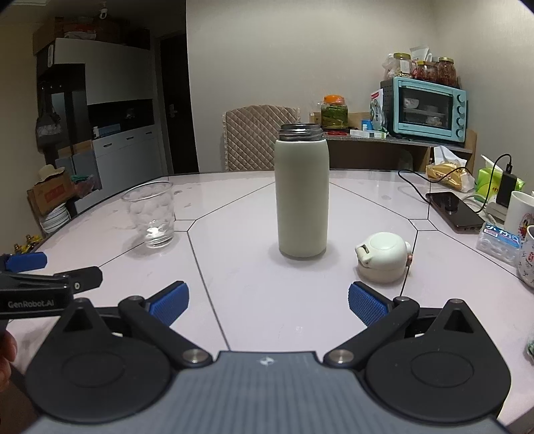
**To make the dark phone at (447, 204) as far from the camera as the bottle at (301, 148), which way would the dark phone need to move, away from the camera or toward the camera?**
toward the camera

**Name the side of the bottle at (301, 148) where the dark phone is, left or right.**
right

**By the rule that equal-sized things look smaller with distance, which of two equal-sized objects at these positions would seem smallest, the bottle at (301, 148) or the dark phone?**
the dark phone

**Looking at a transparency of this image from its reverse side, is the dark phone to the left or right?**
left

